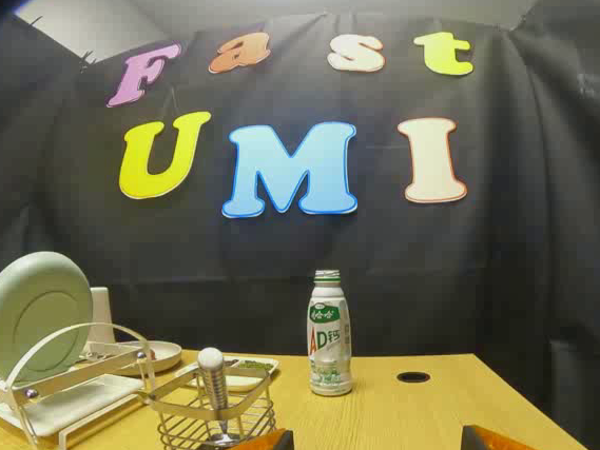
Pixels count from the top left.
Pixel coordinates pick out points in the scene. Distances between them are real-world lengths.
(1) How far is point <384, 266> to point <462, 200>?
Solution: 11.5 in
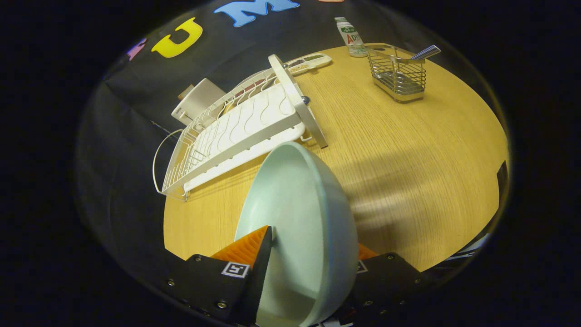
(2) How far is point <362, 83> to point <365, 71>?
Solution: 3.1 in
